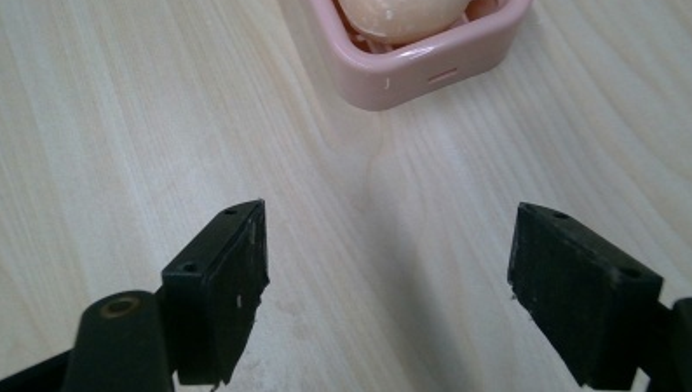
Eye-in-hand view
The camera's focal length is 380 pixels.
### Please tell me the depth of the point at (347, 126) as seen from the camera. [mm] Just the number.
174

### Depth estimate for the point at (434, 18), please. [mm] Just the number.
142

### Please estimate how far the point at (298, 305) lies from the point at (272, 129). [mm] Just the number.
80

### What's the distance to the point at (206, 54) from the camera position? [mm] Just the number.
186

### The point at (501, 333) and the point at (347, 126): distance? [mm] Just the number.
110

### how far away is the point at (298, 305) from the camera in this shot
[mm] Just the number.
161

